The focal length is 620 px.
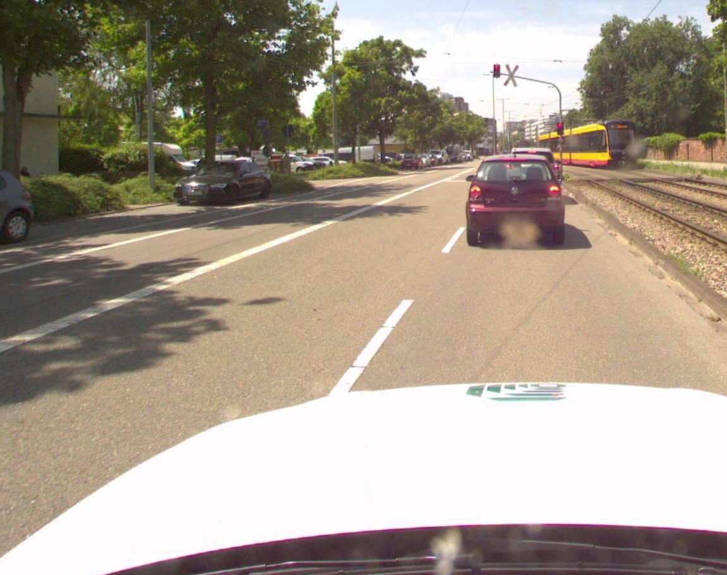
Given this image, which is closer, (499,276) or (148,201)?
(499,276)

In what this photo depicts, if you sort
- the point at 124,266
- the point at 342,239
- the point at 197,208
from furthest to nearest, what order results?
the point at 197,208 → the point at 342,239 → the point at 124,266

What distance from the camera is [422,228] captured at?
12.3 m

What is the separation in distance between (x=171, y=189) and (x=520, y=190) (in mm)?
17215

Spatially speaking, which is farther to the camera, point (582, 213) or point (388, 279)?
point (582, 213)

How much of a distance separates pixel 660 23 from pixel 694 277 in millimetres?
72569

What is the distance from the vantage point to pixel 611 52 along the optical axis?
67.7 meters

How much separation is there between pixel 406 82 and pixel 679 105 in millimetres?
32927

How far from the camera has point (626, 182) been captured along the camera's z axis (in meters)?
25.5

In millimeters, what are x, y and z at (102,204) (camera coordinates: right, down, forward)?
(-7273, -2535, 19976)

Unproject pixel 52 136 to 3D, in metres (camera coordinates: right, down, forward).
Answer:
(-12.36, -6.35, 28.15)

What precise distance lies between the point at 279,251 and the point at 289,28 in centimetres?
2153

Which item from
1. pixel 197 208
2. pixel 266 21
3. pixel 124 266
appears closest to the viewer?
pixel 124 266

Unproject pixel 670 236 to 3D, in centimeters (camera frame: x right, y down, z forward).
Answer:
(540, -77, 1010)

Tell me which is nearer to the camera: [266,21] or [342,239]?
[342,239]

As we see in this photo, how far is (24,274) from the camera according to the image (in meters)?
9.72

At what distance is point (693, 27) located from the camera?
63.2m

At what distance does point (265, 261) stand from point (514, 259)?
11.4 ft

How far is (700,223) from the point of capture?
38.0 ft

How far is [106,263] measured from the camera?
33.7ft

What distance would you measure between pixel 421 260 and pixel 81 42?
1309 cm

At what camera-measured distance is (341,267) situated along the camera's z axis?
28.1ft

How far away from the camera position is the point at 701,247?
872cm
